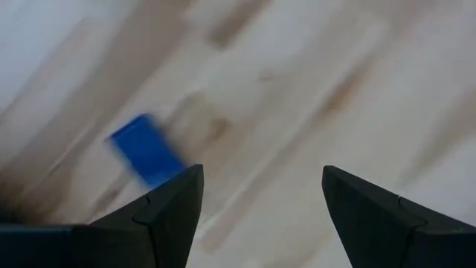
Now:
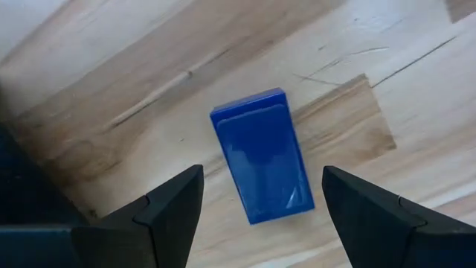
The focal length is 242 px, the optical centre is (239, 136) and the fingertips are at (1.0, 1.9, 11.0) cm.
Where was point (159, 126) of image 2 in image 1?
[82, 161]
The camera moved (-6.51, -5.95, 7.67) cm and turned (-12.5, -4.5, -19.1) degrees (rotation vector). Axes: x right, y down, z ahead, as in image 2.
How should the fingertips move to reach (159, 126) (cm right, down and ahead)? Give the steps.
In image 1: (82, 161)
Lens distortion: small
With the camera's turn undone = (82, 161) rotated by (12.5, 4.5, 19.1) degrees = (113, 60)
Parallax in y = 60 - 126 = -66 px
Pixels from centre = 60 - 136 = -76 px
Depth = (focal length * move down - pixels from centre * move ahead) / parallax = (242 * (-5.95) - (-76) * 7.67) / (-66) = (-1439.9 - (-582.92)) / (-66) = -856.98 / (-66) = 13.0 cm
Right of the camera = (x - centre x) * depth / focal length = (159 - 239) * 13.0 / 242 = -4.3 cm
Down from the camera = (y - centre y) * depth / focal length = (126 - 136) * 13.0 / 242 = -0.5 cm
From the fingertips = (right, down, depth) - fingertips = (-4.3, -0.5, 13.0) - (1.0, 1.9, 11.0) = (-5.3, -2.4, 2.0) cm
Between the fingers? no
